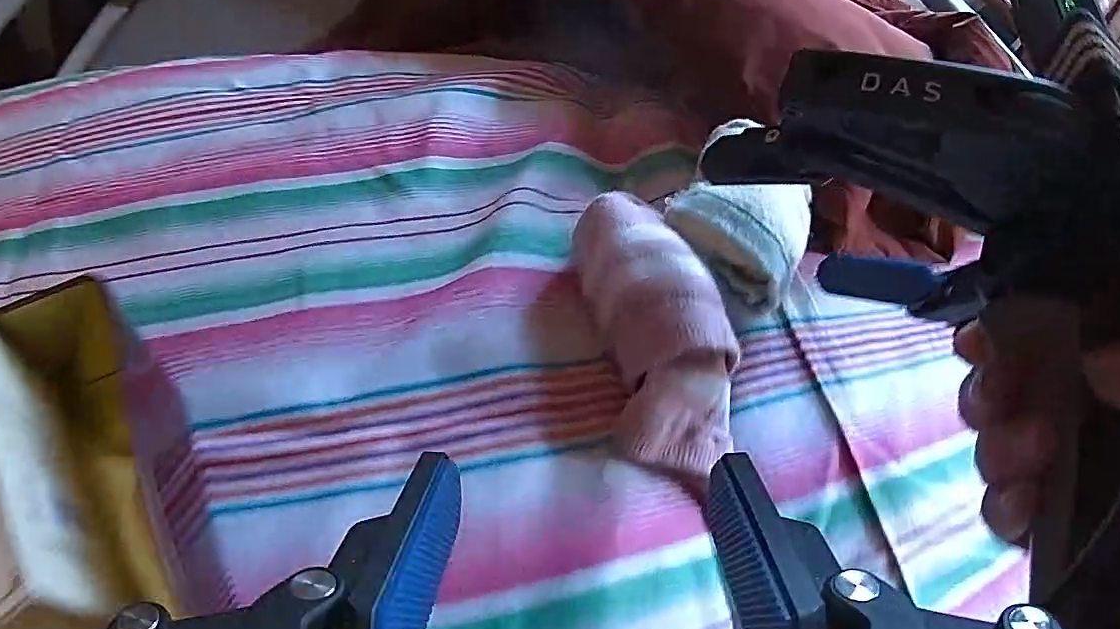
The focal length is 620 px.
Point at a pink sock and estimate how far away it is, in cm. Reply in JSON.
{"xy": [655, 301], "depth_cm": 20.7}
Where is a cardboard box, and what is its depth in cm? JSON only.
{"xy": [98, 378], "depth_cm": 14.9}
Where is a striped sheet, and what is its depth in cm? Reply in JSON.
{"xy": [337, 242], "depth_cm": 23.3}
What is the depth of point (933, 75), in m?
0.114
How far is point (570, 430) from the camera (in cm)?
21.0
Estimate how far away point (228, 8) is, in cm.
60.1
